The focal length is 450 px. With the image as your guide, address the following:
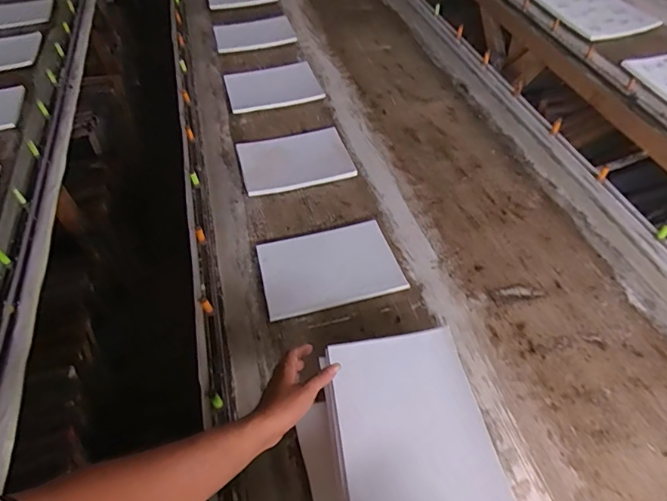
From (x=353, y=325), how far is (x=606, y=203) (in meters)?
0.612

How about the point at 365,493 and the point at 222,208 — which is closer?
the point at 365,493

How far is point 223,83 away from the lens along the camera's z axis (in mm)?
1348

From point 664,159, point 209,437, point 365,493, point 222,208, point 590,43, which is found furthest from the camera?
point 590,43

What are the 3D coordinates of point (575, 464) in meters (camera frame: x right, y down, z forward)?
(0.355, 0.314, 0.657)

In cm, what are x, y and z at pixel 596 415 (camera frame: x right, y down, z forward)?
(40.9, 25.6, 70.0)

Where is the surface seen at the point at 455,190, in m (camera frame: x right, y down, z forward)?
(0.282, -0.136, 1.059)

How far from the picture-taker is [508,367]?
766 millimetres

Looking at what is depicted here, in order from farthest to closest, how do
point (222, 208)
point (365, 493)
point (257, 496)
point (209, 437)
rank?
point (222, 208), point (257, 496), point (365, 493), point (209, 437)

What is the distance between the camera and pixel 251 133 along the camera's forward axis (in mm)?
1206

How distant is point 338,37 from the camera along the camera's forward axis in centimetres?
151.1

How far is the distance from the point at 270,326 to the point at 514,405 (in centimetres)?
43.3

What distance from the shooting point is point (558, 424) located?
696 millimetres

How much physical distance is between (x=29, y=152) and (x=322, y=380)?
37.54 inches

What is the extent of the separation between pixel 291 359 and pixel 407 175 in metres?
0.608

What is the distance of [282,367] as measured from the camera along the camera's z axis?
2.022 ft

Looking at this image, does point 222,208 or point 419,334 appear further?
point 222,208

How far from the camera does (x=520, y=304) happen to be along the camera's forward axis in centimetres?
84.3

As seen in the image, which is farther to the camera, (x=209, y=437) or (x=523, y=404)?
(x=523, y=404)

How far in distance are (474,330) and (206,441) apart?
513mm

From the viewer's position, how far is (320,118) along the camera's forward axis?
1250 millimetres

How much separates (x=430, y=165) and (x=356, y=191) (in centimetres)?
20.3

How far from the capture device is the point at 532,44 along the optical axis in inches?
66.64
